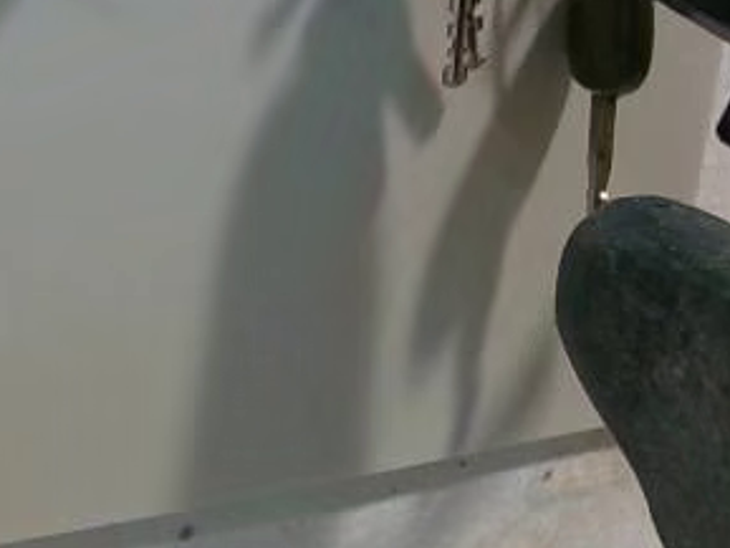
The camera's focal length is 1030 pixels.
> I'd like the distance from the camera to the black-headed key at 604,49.
Approx. 24.7 cm
> Where along the depth axis is the surface at 130,102, counting from the camera?
Approx. 20.5 cm
> What depth would a depth sensor at the camera report for the surface at 357,417?
Approx. 27.0 cm
> Depth to the surface at 61,59, please.
Approx. 19.4 cm
